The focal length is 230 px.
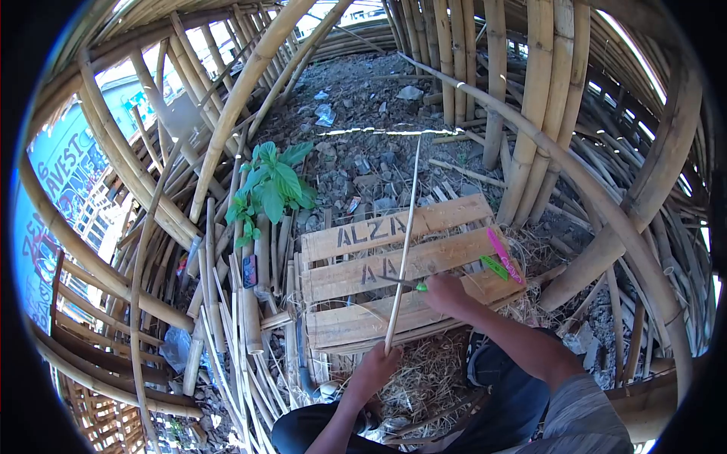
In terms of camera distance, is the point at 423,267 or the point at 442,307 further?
the point at 423,267

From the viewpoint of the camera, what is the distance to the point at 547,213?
109.4cm

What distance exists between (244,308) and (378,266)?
0.687m

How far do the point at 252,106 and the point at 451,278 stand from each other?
107.44 inches

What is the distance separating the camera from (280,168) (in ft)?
3.411

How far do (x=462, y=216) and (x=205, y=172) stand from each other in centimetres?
101.1

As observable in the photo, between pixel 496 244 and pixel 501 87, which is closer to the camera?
pixel 496 244

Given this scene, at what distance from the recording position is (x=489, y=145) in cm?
120.8

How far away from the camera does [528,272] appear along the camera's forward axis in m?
0.843

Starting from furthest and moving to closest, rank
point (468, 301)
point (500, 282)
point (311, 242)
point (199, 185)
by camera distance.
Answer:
point (199, 185), point (311, 242), point (500, 282), point (468, 301)

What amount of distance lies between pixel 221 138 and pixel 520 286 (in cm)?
107.9

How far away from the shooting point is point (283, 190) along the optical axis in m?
1.026

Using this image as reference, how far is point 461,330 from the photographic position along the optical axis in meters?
0.805

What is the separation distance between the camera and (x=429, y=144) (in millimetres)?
1515

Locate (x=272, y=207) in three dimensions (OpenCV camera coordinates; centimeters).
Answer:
(-48.7, -7.4, 106.6)

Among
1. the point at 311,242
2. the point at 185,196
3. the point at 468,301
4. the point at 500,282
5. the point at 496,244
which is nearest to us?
the point at 468,301

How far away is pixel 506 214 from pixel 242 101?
1.159 metres

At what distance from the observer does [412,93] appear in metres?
1.904

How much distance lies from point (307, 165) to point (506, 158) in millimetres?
1307

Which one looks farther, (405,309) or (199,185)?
(199,185)

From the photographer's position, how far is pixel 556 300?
61.7 cm

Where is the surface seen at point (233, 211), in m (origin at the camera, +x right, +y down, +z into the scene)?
(-0.761, -0.065, 1.113)

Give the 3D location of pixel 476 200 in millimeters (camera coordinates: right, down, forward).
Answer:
(338, -72, 694)
